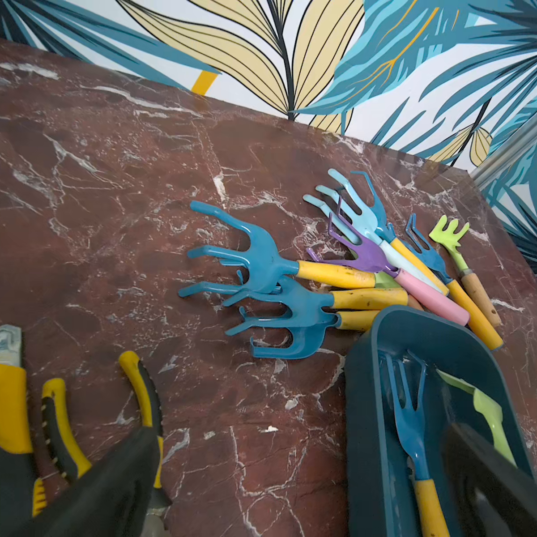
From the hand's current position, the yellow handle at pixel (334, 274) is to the right.
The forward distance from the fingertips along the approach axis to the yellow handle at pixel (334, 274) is 23.4 centimeters.
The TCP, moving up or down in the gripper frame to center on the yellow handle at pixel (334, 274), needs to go 7.0 centimeters down.
